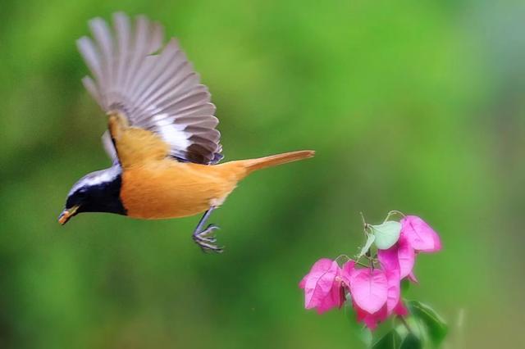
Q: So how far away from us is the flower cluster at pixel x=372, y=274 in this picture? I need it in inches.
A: 24.7 inches.
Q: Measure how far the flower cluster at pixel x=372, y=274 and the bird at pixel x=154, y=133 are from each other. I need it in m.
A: 0.159 metres.
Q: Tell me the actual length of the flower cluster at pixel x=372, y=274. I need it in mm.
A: 74 millimetres.
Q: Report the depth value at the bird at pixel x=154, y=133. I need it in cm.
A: 70.7 centimetres.
